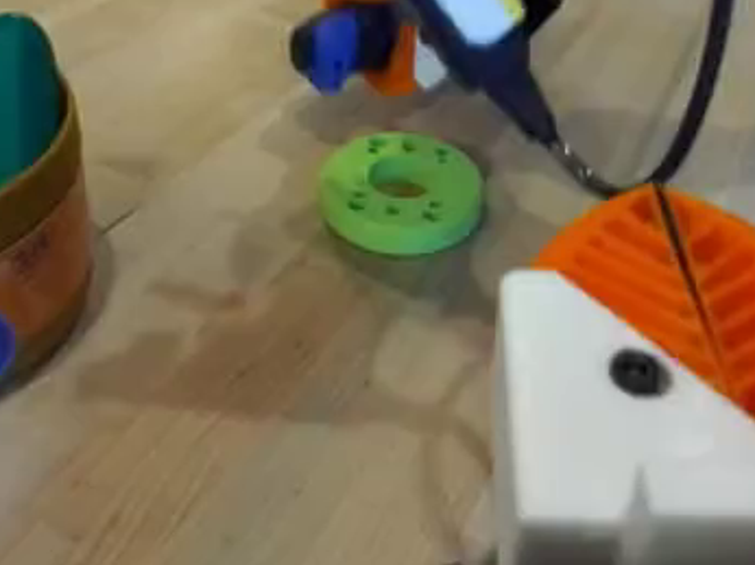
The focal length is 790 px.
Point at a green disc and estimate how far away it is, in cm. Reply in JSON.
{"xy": [398, 182], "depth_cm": 45.6}
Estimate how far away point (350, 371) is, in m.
0.351
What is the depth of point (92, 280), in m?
0.379
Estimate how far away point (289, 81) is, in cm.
53.9
